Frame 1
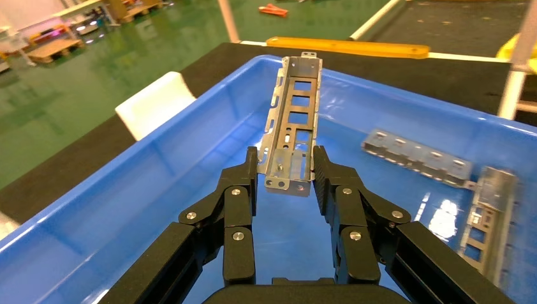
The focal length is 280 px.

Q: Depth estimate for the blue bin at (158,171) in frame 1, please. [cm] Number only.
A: 31.4
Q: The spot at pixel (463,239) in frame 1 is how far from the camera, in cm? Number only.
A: 25.3
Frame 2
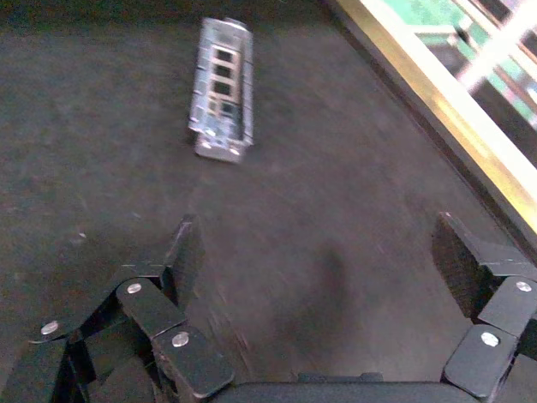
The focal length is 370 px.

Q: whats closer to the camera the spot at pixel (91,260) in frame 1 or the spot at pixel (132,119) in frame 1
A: spot at pixel (91,260) in frame 1
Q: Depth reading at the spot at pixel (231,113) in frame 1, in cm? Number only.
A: 37.8
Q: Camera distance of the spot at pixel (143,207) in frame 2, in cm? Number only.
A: 20.6
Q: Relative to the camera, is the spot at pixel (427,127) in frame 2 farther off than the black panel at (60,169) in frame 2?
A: Yes
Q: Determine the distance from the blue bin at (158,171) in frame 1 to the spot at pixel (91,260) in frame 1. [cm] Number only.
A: 10.9
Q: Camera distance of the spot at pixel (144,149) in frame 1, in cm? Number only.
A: 29.0
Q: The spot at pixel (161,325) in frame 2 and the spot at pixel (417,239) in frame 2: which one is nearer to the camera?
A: spot at pixel (161,325) in frame 2
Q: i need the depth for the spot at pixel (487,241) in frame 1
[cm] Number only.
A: 24.8
